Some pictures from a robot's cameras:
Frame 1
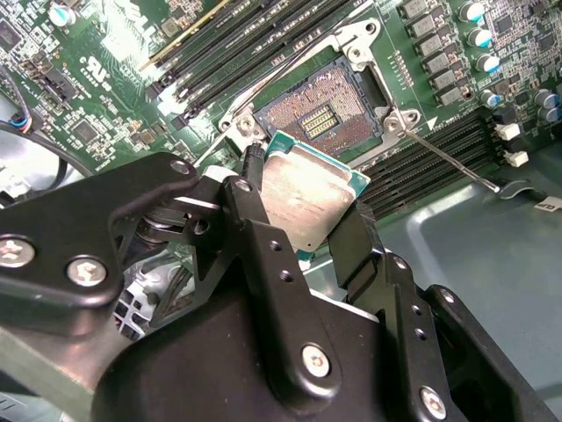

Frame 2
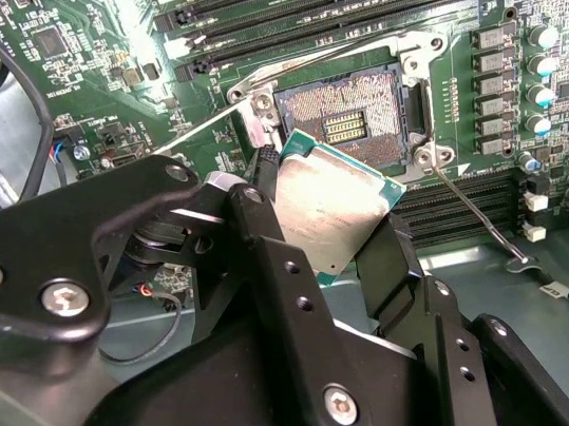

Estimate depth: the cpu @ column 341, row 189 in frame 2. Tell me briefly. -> Estimated at 0.146 m.
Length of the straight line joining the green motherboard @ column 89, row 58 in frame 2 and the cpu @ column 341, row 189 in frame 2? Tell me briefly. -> I'd say 0.135 m.
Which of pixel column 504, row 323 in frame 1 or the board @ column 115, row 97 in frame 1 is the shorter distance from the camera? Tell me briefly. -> It looks like pixel column 504, row 323 in frame 1 is nearer.
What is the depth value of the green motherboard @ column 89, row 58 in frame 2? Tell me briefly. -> It's 0.194 m away.
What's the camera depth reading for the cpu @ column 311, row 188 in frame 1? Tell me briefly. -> Somewhere near 0.148 m.
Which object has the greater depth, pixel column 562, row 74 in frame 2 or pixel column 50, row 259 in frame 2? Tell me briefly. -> Probably pixel column 562, row 74 in frame 2.
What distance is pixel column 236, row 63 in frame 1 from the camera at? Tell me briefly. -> Estimated at 0.184 m.
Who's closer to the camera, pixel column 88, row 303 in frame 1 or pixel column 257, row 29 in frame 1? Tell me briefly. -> Pixel column 88, row 303 in frame 1, I think.
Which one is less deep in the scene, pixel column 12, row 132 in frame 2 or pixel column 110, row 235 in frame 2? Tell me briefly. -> Pixel column 110, row 235 in frame 2 is the nearer one.
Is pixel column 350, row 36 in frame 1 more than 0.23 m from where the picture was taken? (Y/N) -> N
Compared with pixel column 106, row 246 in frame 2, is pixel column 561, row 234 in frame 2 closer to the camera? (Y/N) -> N
